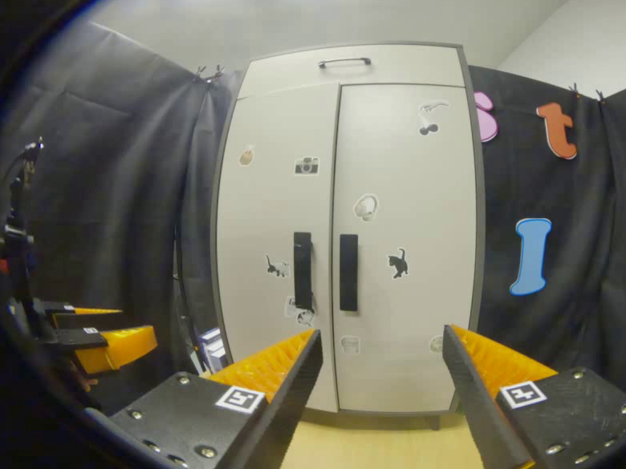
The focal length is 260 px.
- sensor-to-point (442, 113) distance: 0.360 m
- point (536, 206) z distance from camera: 0.586 m
- point (438, 366) depth estimate: 0.370 m
- point (253, 234) depth value: 0.464 m
- point (281, 139) z-depth: 0.450 m
- point (580, 111) depth (from camera): 0.468 m
- point (522, 188) camera range: 0.600 m
- estimated 3D distance, point (442, 113) to point (281, 139): 0.298 m
